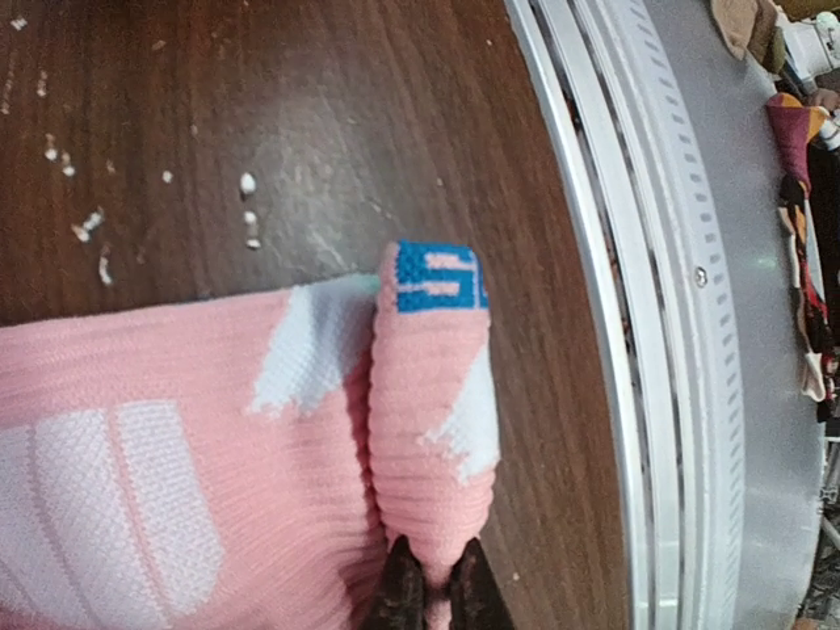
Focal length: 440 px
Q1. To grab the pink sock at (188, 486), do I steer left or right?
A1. Left

